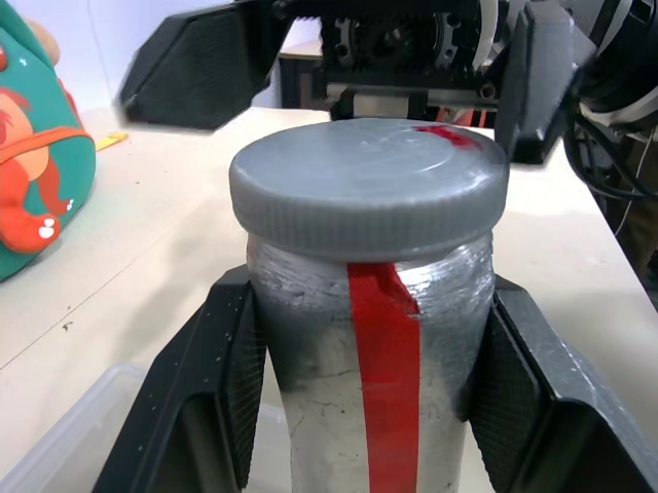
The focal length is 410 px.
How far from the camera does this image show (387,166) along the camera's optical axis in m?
0.068

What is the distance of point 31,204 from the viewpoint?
316 mm

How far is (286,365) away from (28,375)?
0.857 ft

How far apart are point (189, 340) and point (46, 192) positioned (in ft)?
1.118

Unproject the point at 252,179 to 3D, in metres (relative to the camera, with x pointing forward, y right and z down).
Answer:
(0.065, -0.012, -0.011)

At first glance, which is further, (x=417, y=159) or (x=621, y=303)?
(x=621, y=303)

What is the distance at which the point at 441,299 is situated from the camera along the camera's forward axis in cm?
6.3

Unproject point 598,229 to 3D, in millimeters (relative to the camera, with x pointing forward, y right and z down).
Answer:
(415, 278, -18)

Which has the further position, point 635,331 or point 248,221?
point 635,331

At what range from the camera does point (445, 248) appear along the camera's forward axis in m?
0.061

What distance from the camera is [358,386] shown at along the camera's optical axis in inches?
2.72

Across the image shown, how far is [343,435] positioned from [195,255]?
0.315 m

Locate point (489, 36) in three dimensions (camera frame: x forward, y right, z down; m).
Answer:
(0.125, 0.050, -0.066)

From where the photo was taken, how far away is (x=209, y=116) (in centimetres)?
10.6

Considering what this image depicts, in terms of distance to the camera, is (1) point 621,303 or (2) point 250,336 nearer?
(2) point 250,336

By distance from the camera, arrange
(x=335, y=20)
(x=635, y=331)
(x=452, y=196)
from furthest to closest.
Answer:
(x=635, y=331), (x=335, y=20), (x=452, y=196)

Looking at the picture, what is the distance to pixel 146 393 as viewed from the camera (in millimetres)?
60

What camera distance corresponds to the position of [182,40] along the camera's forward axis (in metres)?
0.089

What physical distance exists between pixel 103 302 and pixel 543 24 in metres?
0.328

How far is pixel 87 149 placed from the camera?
37.6cm

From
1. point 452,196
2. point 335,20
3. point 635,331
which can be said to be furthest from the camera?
point 635,331

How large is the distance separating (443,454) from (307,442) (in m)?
0.027

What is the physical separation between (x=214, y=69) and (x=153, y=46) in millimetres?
17
